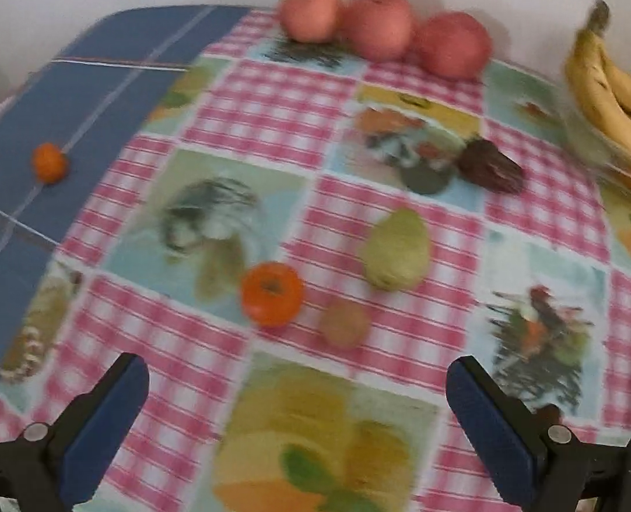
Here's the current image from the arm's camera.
how far away is the green pear-like fruit at x=396, y=249 from the camera in this shot
[cm] A rough figure will do. Tell me briefly.
19 centimetres.
What depth would a depth sensor at the camera report for the small brown fruit at x=345, y=324, in cm? A rough figure will do. Tell me briefly.
Looks like 19 centimetres.
Estimate the camera's range to pixel x=457, y=252. [cm] A rough figure will do. Tell me briefly.
It's 23 centimetres away.
Which object has the greater depth, the tiny orange fruit at x=48, y=161 or pixel x=197, y=428? Tell me briefly.
The tiny orange fruit at x=48, y=161 is more distant.
please estimate depth for the dark brown fruit at x=490, y=165
[cm] A rough figure will do. Tell me briefly.
22 centimetres or so.
I want to know how far pixel x=579, y=120 is from the camera. [cm] A rough figure will do. Tell me briefly.
Estimated at 23 centimetres.
